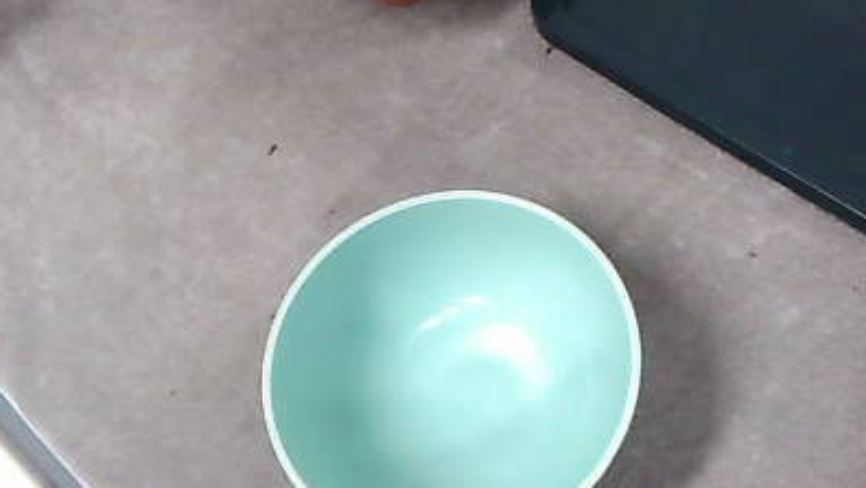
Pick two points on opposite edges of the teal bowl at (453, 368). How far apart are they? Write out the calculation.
Actual size ≈ 12.4 cm
Edges: (267, 343), (636, 399)
Size in the image = sqrt((636 - 267)^2 + (399 - 343)^2) = 373 px
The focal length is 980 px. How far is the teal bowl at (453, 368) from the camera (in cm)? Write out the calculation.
Depth = focal length * actual size / size in the image = 980 * 12.4 / 373 = 32.6 cm
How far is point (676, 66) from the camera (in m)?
0.377
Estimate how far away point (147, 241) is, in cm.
42.1
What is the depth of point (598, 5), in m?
0.397
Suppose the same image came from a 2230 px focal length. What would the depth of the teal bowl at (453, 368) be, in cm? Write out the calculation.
Depth = focal length * actual size / size in the image = 2230 * 12.4 / 373 = 74.1 cm
